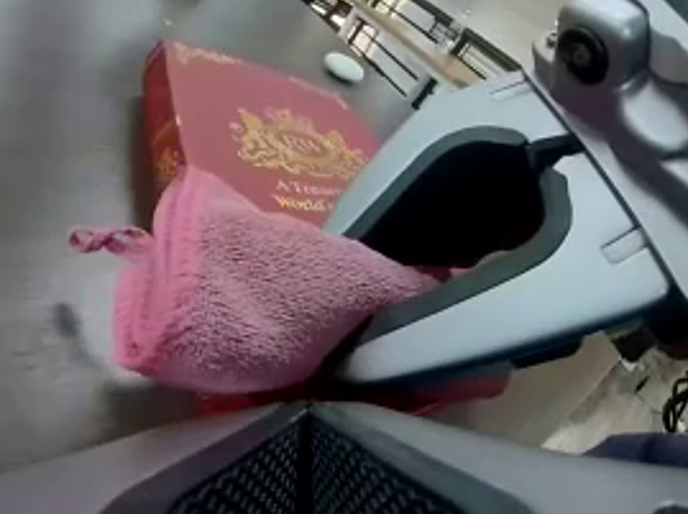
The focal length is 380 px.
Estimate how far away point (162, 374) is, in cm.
9.6
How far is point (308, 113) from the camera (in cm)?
28.2
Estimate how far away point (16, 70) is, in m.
0.226
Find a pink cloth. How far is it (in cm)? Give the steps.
Position in the image: (236, 295)
Edge pixels: (192, 389), (274, 213)
Size in pixels = √((274 - 192)² + (389 - 213)²) = 194 px
Real size ≈ 5.6 cm
Depth = focal length · real size / size in pixels = 380 · 5.6 / 194 = 11.0 cm
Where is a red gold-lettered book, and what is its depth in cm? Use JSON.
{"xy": [259, 129], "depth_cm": 23.1}
